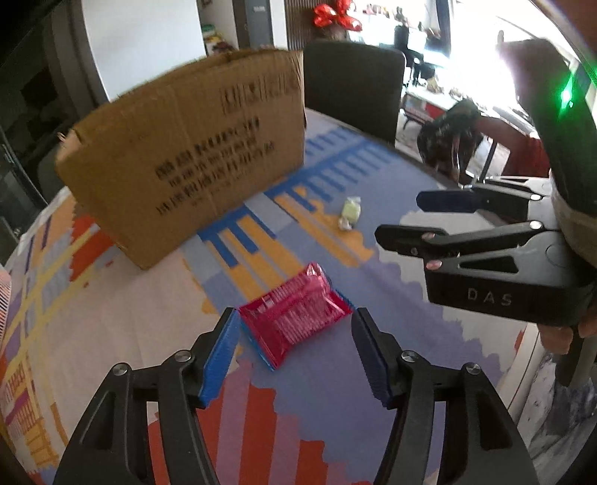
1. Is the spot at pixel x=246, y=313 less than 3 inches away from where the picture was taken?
No
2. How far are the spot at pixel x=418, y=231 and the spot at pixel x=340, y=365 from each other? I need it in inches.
4.4 inches
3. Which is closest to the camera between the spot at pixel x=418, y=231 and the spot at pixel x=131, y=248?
The spot at pixel x=418, y=231
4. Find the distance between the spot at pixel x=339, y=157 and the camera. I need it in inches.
11.4 inches
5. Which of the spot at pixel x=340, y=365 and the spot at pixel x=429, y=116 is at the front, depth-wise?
The spot at pixel x=340, y=365
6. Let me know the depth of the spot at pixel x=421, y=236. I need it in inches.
4.4 inches
